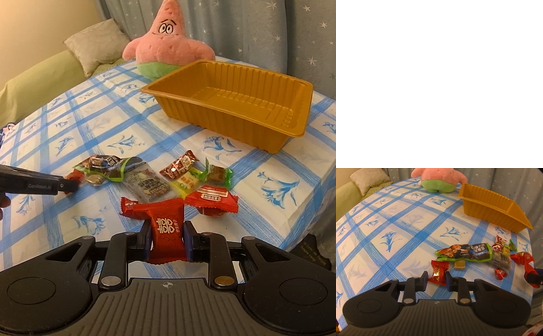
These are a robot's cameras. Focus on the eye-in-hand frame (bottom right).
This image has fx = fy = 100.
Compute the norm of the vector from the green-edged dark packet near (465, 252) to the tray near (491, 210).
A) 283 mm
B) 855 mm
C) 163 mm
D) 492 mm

C

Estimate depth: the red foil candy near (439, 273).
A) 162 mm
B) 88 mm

A

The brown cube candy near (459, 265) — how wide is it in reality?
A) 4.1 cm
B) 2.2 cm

B

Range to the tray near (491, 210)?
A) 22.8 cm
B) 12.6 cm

A

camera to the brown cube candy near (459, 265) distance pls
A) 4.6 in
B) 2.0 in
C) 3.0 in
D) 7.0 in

D

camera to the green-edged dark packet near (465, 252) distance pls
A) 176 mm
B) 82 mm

A

